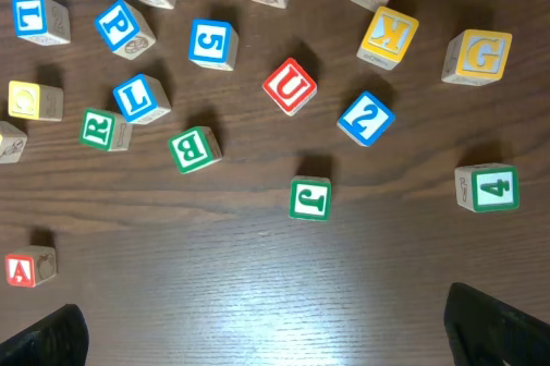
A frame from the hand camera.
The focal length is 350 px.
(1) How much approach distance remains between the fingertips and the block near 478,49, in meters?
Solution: 0.185 meters
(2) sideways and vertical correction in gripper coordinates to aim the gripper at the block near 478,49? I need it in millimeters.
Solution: Right by 151 millimeters, up by 62 millimeters
